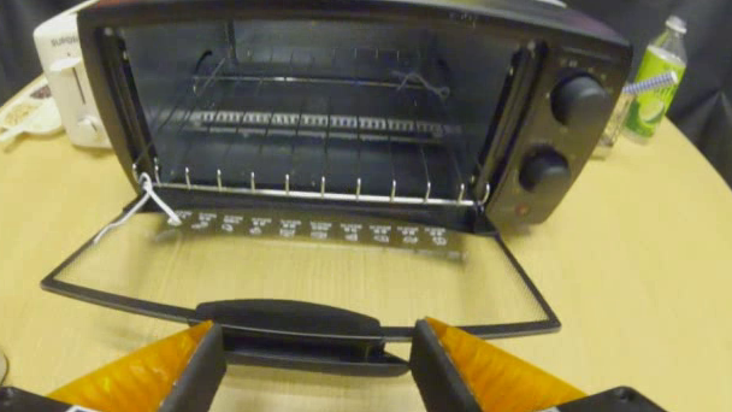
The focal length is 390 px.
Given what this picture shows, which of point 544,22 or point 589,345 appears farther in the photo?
point 589,345

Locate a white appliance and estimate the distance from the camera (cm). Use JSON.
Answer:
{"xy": [71, 77], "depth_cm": 25.7}

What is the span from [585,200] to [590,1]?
54.8 centimetres

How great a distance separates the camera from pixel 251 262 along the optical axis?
0.26 metres

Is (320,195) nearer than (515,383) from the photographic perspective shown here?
No

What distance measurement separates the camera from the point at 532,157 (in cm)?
23.7

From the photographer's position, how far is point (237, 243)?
0.898 ft

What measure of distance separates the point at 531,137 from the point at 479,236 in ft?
0.35

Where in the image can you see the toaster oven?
[336,89]

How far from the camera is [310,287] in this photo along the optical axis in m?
0.26

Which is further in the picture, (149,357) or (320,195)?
(320,195)

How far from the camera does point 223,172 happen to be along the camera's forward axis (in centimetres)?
29.1

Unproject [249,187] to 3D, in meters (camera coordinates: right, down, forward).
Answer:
(-0.089, -0.016, 0.288)

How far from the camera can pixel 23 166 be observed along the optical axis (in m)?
0.30

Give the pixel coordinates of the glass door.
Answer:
(300, 270)

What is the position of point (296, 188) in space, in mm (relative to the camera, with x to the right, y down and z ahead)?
(-52, -15, 291)

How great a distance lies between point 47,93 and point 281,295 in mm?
472

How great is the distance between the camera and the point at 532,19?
0.563 ft

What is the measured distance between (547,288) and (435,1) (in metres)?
0.24

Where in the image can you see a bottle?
[655, 77]

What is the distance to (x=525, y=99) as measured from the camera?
211mm

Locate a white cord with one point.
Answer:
(153, 195)
